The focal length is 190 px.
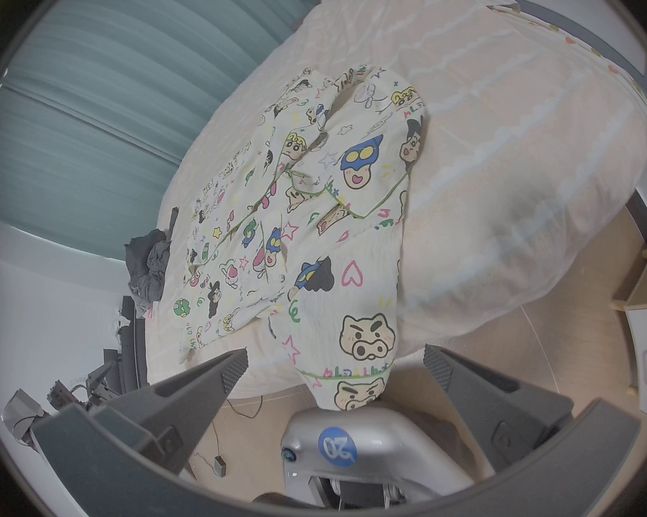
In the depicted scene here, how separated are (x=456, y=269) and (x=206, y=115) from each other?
5.905 feet

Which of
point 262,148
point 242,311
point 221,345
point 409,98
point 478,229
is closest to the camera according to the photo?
point 478,229

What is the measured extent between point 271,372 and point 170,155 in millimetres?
1850

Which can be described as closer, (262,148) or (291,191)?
(291,191)

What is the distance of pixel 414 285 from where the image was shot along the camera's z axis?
0.15m

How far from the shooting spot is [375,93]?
0.19 m

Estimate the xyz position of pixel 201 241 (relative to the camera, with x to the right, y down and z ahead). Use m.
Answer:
(-0.294, -0.040, 0.410)

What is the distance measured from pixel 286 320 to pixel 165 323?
0.63 metres

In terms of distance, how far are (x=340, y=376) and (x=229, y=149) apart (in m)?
0.62

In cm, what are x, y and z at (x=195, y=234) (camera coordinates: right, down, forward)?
(-34.7, -6.3, 45.5)

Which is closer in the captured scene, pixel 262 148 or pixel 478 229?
pixel 478 229

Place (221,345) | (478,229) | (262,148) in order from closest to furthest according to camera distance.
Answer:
(478,229)
(221,345)
(262,148)

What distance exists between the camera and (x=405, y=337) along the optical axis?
15.8cm

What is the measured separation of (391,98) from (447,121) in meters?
0.08

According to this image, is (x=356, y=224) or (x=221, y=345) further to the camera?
(x=221, y=345)

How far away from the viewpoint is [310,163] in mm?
241

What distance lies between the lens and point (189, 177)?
754 millimetres

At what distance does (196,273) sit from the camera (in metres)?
0.38

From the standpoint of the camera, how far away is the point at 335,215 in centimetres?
19.0

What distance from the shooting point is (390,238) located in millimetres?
159

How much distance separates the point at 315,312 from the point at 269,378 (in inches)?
6.55

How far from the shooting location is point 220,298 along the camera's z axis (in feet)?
1.01

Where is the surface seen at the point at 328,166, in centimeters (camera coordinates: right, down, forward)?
(0.6, -11.6, 22.5)
